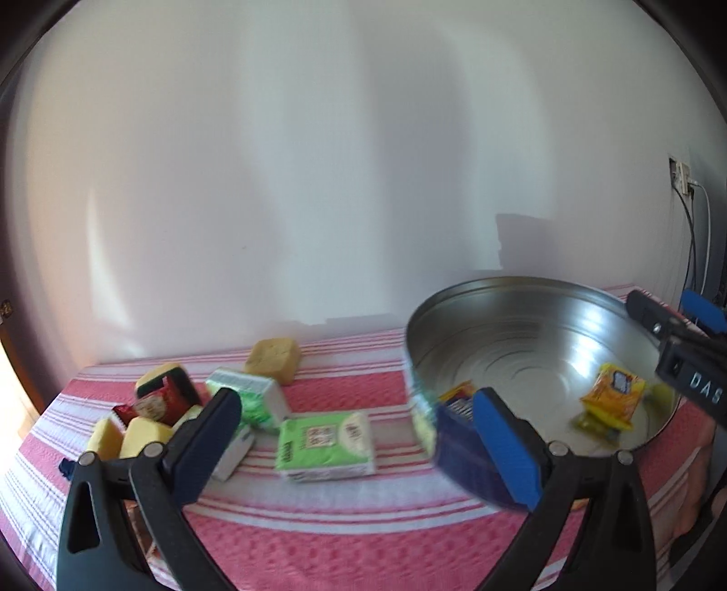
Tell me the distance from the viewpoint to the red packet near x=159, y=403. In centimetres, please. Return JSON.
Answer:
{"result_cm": 20.0}
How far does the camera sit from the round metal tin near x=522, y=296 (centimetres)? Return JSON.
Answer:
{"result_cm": 27.6}
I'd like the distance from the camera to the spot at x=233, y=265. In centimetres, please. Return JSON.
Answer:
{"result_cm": 32.2}
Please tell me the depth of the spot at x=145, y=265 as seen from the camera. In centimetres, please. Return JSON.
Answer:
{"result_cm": 31.4}
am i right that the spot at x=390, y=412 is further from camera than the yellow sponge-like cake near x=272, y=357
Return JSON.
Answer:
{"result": false}
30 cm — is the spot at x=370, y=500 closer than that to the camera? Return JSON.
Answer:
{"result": true}
